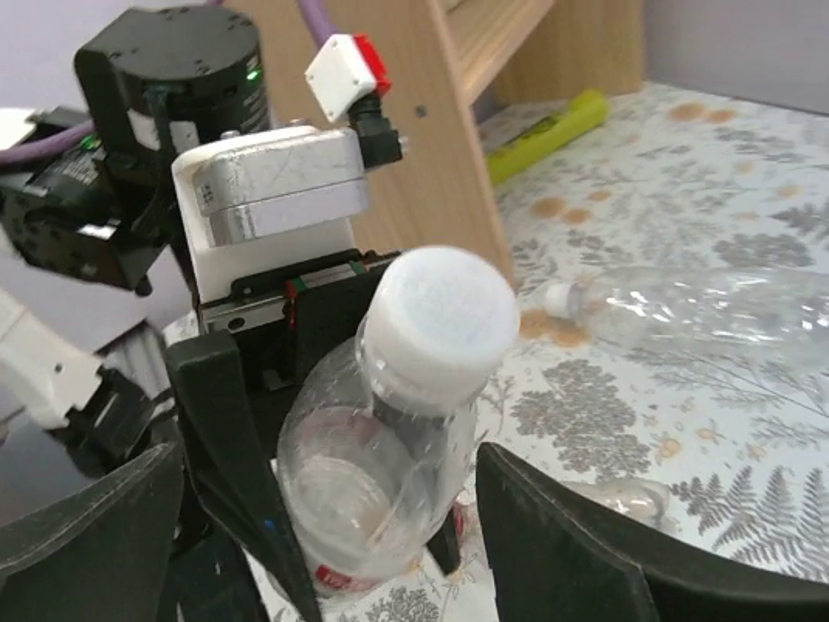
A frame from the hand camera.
With respect to the fingertips, the small round whitish plastic cap at pixel (442, 326) shows up on the right side of the frame.
To line up with the bottle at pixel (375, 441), the gripper should sidestep right.
